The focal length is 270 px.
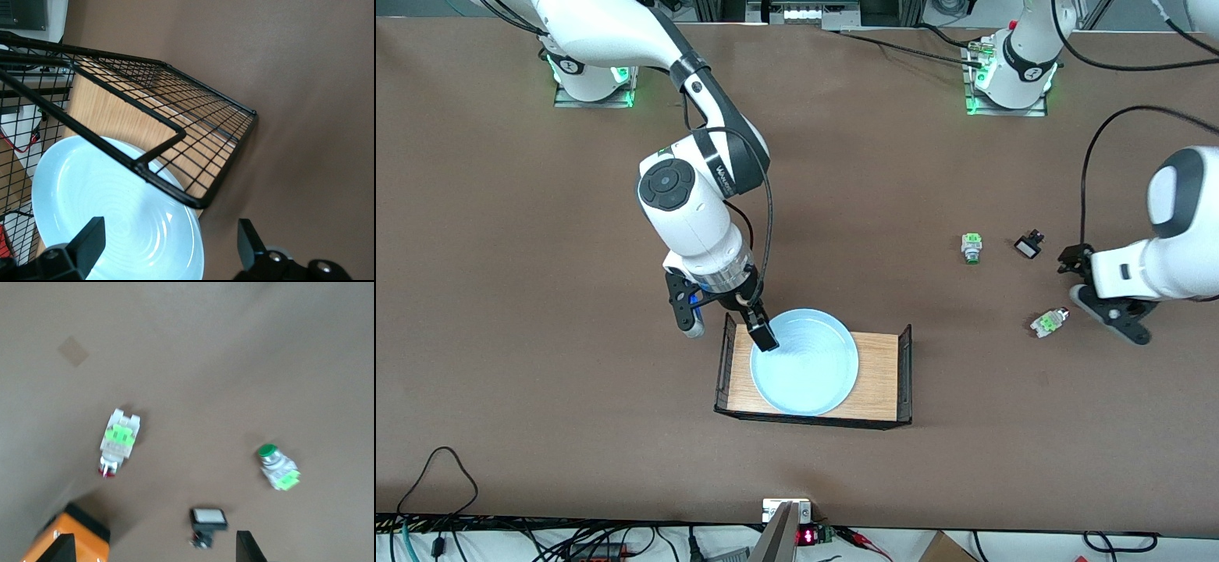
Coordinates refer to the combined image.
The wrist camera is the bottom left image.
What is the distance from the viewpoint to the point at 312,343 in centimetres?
37.0

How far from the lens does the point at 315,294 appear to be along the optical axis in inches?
14.00

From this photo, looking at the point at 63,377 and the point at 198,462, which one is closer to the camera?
the point at 63,377

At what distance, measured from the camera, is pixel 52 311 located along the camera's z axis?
0.303 m

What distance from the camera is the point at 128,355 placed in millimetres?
329

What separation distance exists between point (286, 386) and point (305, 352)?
4.9cm

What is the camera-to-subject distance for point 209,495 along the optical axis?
0.393 metres

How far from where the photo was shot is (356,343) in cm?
38.1

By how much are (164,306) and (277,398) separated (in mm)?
190

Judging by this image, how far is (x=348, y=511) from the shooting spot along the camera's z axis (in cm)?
44.6

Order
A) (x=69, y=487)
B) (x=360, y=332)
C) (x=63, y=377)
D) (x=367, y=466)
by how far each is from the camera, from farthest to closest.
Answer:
(x=367, y=466), (x=360, y=332), (x=69, y=487), (x=63, y=377)

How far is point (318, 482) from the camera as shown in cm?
42.3

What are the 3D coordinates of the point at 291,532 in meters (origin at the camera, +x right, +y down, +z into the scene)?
(0.168, 0.178, 0.436)

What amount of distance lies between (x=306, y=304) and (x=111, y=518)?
384mm

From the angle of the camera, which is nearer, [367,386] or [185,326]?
[185,326]

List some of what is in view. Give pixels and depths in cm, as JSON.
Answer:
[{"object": "orange block", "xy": [89, 549], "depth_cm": 30.9}]

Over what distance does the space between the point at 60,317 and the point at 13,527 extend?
10.98 inches

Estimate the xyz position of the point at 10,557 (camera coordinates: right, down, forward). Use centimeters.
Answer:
(-24.6, 18.9, 35.7)
